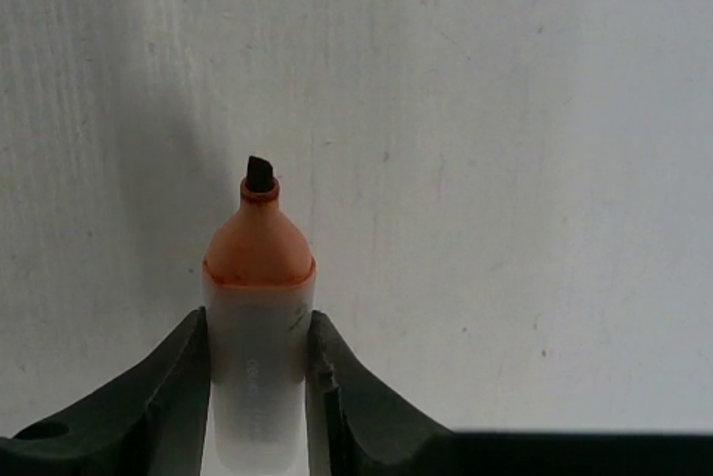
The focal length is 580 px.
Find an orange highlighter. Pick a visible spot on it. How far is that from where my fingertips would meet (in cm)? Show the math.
Where the fingertips would meet: at (258, 325), depth ~ 14.9 cm
Orange highlighter: at (258, 260), depth ~ 12.0 cm
Ahead = object depth - fingertip depth = 12.0 - 14.9 = -2.9 cm
Right of the fingertips ~ 0.1 cm
Down from the fingertips ~ -1.7 cm
Distance = sqrt(ahead**2 + right**2 + down**2) = sqrt((-2.9)**2 + 0.1**2 + (-1.7)**2) = 3.4 cm
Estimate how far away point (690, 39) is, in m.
0.208
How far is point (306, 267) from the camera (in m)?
0.126
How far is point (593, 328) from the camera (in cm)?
24.5
